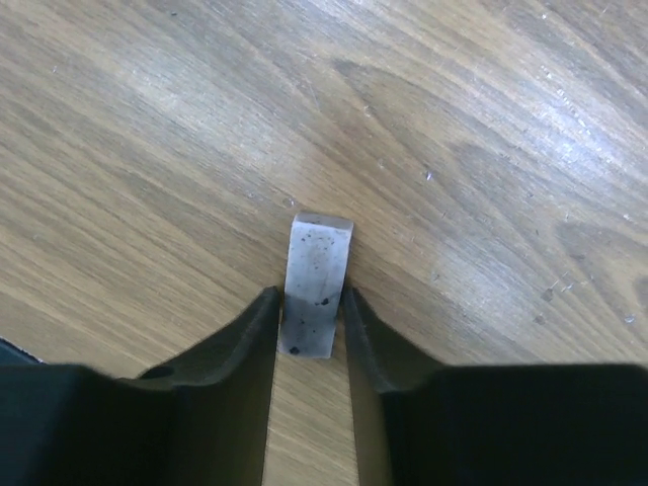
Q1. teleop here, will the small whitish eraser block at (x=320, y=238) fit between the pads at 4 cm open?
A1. Yes

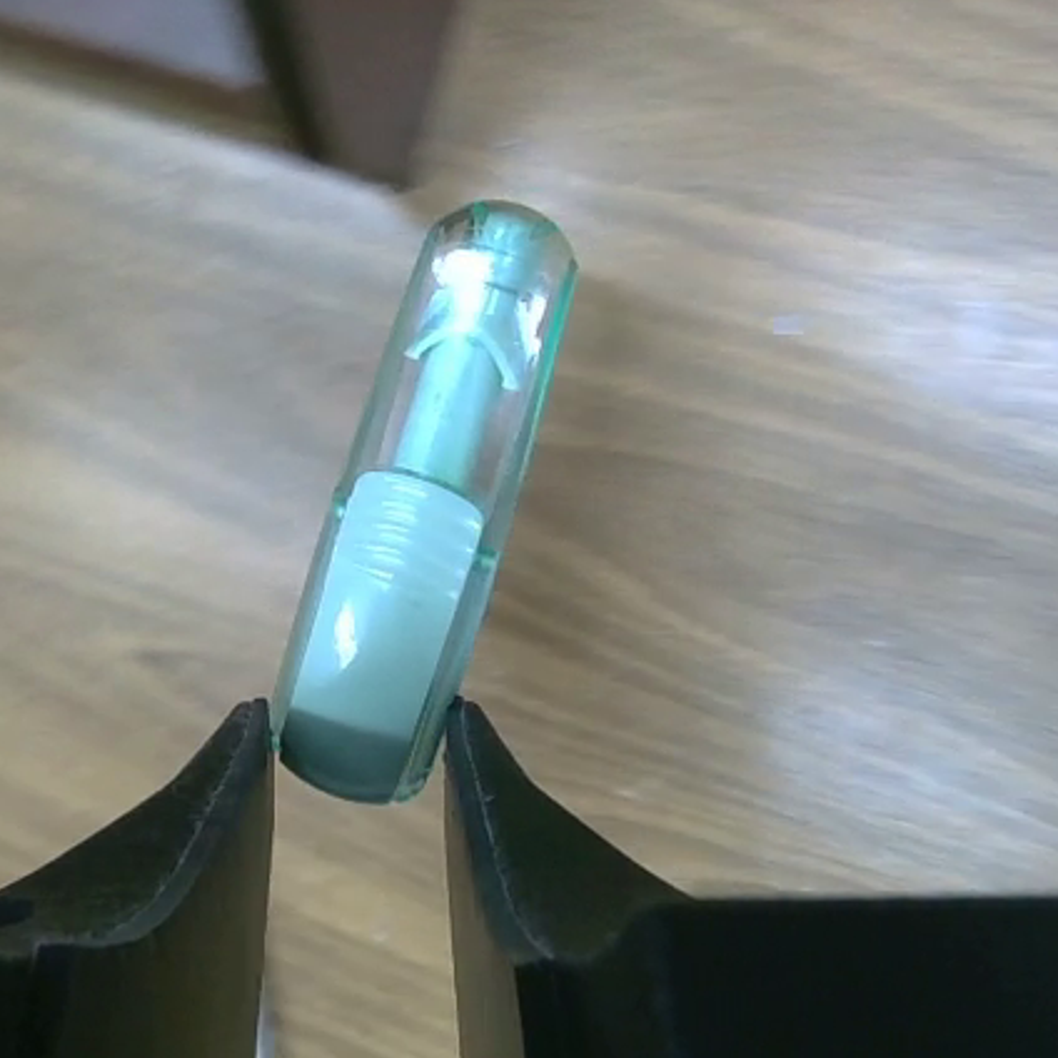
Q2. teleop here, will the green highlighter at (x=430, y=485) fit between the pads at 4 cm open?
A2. Yes

